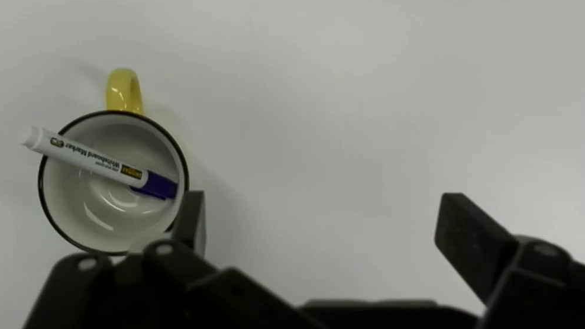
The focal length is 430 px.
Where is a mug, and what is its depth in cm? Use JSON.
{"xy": [107, 218], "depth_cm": 33.8}
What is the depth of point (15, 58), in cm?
35.3
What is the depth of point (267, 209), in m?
0.373
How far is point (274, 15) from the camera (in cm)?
36.0
